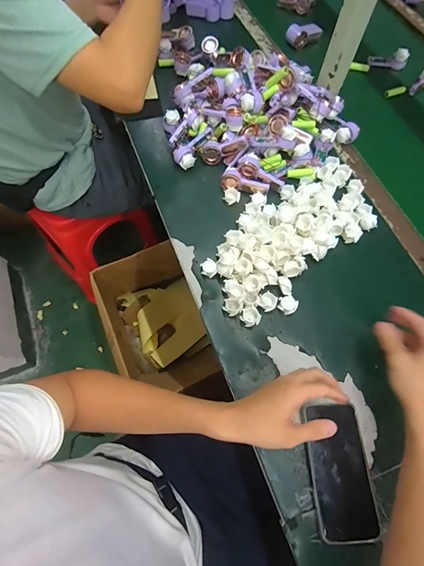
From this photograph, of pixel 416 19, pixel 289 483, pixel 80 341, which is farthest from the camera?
pixel 80 341

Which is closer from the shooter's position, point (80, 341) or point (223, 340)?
point (223, 340)

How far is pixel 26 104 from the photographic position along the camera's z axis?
23.80 inches

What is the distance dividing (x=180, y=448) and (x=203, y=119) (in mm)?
636

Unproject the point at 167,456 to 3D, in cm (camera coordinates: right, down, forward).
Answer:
(-7.4, 29.0, 50.6)

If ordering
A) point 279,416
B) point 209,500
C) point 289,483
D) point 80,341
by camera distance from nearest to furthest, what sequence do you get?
1. point 279,416
2. point 289,483
3. point 209,500
4. point 80,341

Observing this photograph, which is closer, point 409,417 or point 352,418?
point 409,417

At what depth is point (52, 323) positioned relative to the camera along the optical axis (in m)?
1.28

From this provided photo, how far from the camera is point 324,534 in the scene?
39.0cm

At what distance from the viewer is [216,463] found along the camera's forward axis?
0.51 meters

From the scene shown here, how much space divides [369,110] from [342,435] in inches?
27.18

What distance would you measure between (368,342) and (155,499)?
41.0 cm

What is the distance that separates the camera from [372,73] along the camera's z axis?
2.548ft

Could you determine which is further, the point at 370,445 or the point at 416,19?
the point at 416,19

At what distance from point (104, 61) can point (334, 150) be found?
0.47 m

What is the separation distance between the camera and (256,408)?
360 mm

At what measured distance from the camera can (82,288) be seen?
125.2 centimetres

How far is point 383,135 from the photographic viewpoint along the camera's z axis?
709 millimetres

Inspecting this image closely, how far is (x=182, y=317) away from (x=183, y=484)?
69.2 cm

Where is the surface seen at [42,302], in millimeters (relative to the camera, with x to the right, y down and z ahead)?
(-718, 87, 1305)

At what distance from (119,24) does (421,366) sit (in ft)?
2.13

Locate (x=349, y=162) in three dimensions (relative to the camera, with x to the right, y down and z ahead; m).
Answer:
(0.288, -0.252, 0.656)

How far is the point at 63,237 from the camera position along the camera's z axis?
3.187 feet
